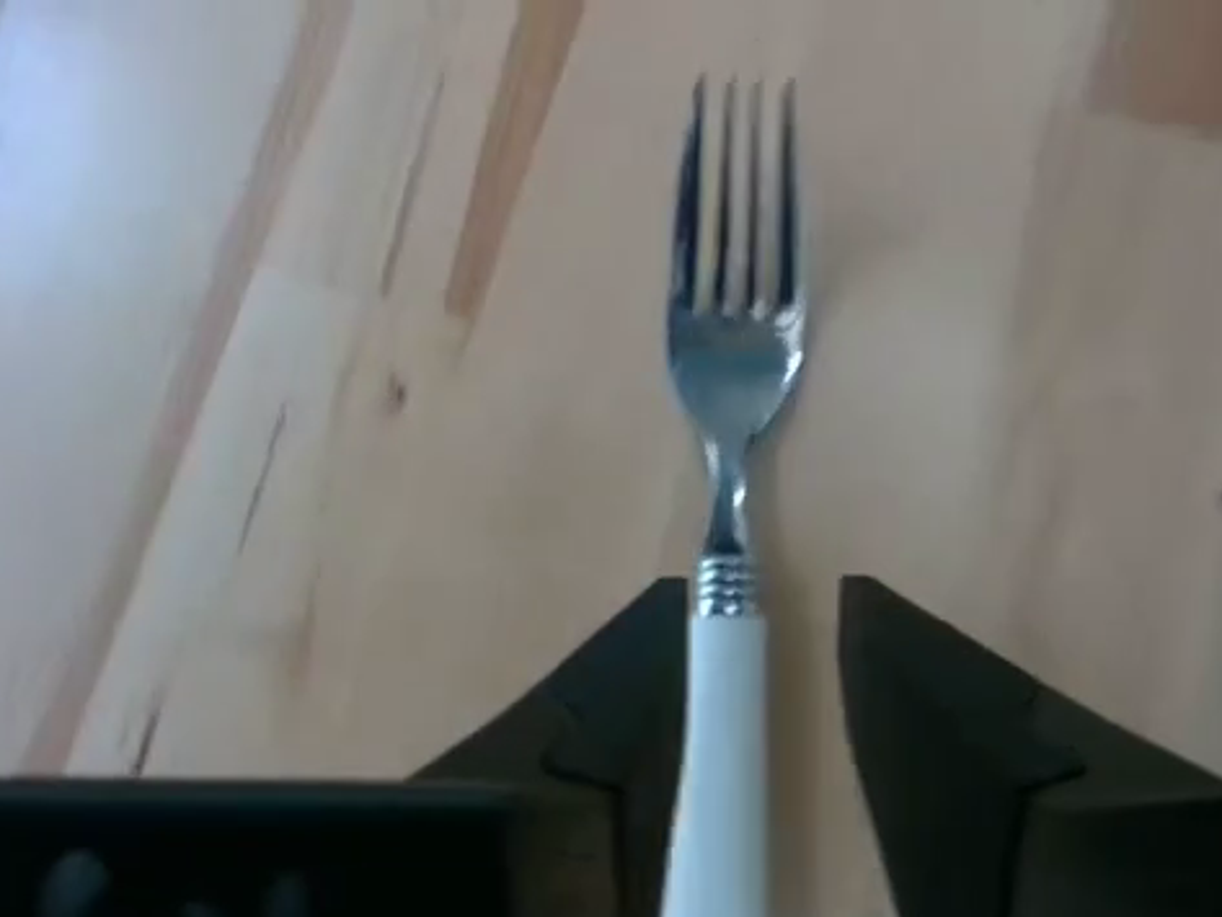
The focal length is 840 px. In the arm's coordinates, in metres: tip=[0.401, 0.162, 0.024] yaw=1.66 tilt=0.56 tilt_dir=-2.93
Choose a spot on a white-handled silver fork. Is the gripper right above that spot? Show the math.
White-handled silver fork: pixel (724, 466)
Going straight down, the gripper lands at: (773, 622)
Gap right in the image ≈ -0.007 m
Gap up in the image ≈ 0.024 m
Image right, in the arm's axes = (cos(yaw), sin(yaw)) = (cos(1.66), sin(1.66)) = (-0.089, 0.996)
Image up, in the arm's axes = (-sin(yaw), cos(yaw)) = (-0.996, -0.089)
Move = gap right × image right + gap up × image up = -0.007 × (-0.089, 0.996) + 0.024 × (-0.996, -0.089) = (-0.023, -0.009) m
Target = tip + move = (0.401, 0.162) + (-0.023, -0.009) = (0.378, 0.153) m
Distance to move = √((-0.023)² + (-0.009)²) = 0.025 m
Lined up (within 0.02 m)? 0.025 ≥ 0.02, so no
